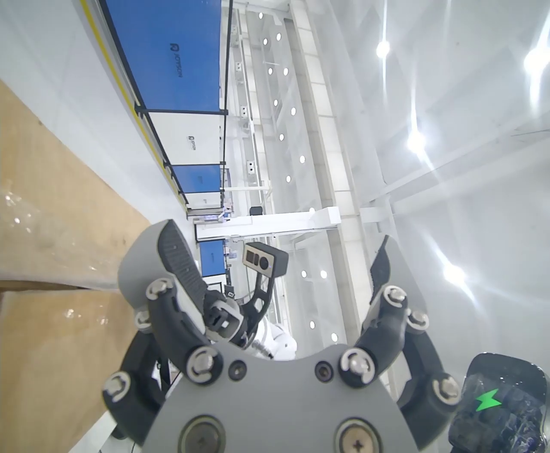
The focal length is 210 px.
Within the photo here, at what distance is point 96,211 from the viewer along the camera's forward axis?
196 millimetres

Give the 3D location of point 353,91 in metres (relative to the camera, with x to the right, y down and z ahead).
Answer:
(1.714, -3.221, 4.763)

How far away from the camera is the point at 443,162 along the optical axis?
325.0 centimetres

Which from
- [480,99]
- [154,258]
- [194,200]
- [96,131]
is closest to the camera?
[154,258]

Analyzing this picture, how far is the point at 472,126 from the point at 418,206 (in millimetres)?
1475

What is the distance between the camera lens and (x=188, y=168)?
3858mm

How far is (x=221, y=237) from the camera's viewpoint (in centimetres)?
623.4

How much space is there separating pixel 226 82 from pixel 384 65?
11.413 feet

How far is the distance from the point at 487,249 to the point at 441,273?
835 millimetres

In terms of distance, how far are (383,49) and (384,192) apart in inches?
113.22

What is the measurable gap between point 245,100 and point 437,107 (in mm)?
4927

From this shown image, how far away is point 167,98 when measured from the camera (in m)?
2.400

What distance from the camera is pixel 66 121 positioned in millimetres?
1240

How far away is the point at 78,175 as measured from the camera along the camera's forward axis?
0.575 ft

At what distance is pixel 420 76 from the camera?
3.368 metres

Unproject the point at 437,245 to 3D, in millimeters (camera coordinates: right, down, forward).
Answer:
(2720, 338, 3493)

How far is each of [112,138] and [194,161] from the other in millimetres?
1856

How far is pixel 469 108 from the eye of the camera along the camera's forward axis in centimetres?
279.8

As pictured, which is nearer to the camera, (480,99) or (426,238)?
(480,99)

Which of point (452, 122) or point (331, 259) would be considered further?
point (331, 259)

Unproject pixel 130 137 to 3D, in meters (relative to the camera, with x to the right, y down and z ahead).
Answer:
(-1.740, -1.031, 2.289)

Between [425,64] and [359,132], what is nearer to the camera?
[425,64]

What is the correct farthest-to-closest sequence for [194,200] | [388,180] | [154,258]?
[194,200] → [388,180] → [154,258]
